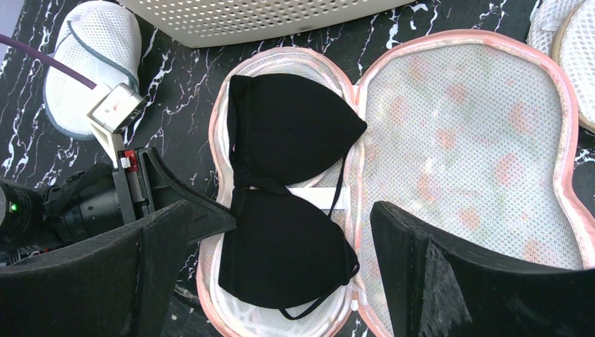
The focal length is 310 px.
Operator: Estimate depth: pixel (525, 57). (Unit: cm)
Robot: 25.8 centimetres.
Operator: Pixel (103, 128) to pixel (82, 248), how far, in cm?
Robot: 20.9 centimetres.
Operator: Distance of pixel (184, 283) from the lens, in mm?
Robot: 376 millimetres.
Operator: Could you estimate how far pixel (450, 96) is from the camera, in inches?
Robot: 11.6 inches.
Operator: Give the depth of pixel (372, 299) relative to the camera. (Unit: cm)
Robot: 29.1 centimetres.
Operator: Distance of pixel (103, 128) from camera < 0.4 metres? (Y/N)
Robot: Y.
